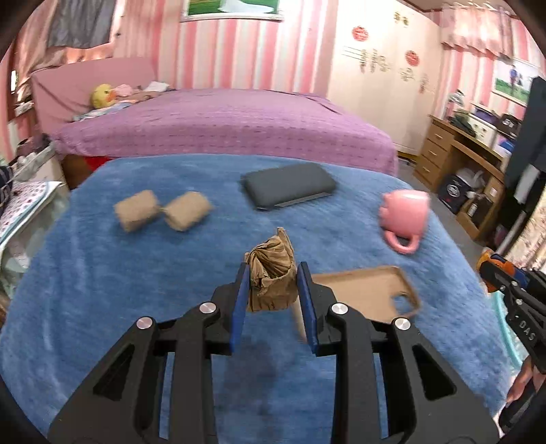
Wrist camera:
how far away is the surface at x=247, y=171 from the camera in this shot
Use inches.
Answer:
14.1 in.
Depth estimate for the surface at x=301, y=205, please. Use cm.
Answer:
32.1 cm.
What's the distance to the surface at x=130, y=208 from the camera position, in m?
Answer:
0.219 m.
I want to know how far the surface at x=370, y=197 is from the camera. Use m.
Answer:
0.352 m.
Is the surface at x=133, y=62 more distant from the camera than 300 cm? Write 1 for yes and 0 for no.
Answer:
0
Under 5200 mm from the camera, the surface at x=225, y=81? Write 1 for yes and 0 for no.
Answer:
1
